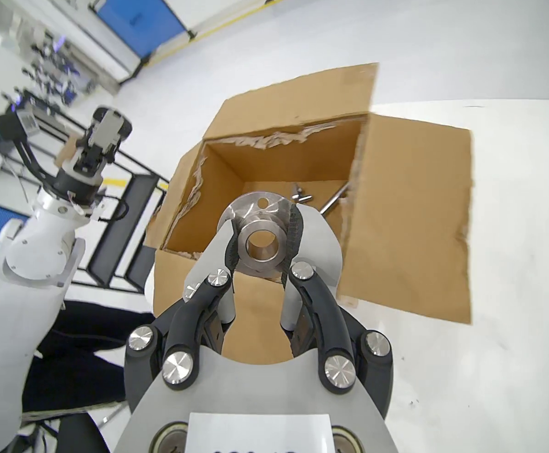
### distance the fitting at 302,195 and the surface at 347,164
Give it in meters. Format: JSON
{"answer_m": 0.115}

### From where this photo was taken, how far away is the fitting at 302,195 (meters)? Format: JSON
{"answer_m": 0.460}

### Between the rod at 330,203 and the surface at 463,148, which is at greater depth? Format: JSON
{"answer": "rod at 330,203"}

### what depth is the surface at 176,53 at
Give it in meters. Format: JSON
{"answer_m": 2.912}

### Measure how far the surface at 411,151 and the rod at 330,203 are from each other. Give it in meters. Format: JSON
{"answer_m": 0.178}

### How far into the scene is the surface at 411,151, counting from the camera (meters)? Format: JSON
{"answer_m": 0.253}

